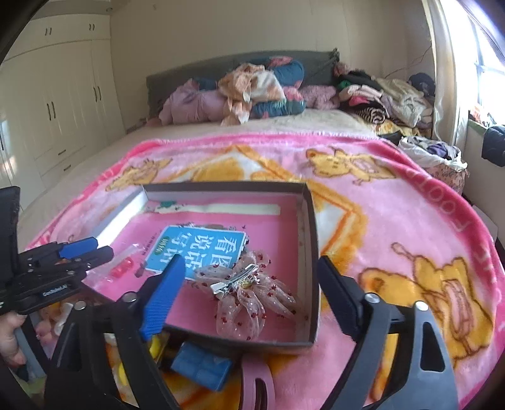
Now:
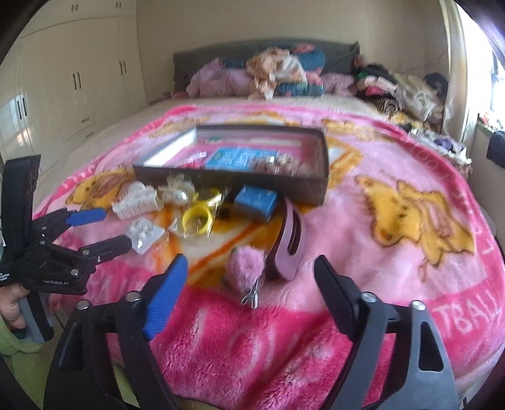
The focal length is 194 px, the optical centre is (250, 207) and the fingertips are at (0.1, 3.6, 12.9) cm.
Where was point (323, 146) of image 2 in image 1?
[309, 212]
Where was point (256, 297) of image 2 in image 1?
out of view
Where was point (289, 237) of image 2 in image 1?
out of view
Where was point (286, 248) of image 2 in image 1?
out of view
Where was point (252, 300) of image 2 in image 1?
out of view
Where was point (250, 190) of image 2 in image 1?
[192, 352]
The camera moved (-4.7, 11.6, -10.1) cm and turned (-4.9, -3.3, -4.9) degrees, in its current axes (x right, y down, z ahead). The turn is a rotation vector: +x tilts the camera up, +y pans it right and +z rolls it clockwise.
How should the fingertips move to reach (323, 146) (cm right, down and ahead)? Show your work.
Same point in image 1: (309, 212)
Lens distortion: too large to triangulate
Depth ≈ 31.3 cm
Right of the camera ≈ 12.8 cm
Down from the camera ≈ -10.7 cm
From the fingertips = (right, down, depth) − fingertips = (12.8, -10.7, 31.3) − (0.1, 3.6, 12.9) = (12.7, -14.3, 18.4) cm
Between the fingers? no
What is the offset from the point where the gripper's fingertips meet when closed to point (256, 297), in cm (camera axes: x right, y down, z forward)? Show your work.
Same point in image 1: out of view, so can't triangulate
Depth ≈ 14.6 cm
Right of the camera ≈ 0.5 cm
Down from the camera ≈ 7.3 cm
From the fingertips = (right, down, depth) − fingertips = (0.5, 7.3, 14.6) − (0.1, 3.6, 12.9) = (0.4, 3.7, 1.7) cm
Between the fingers? no
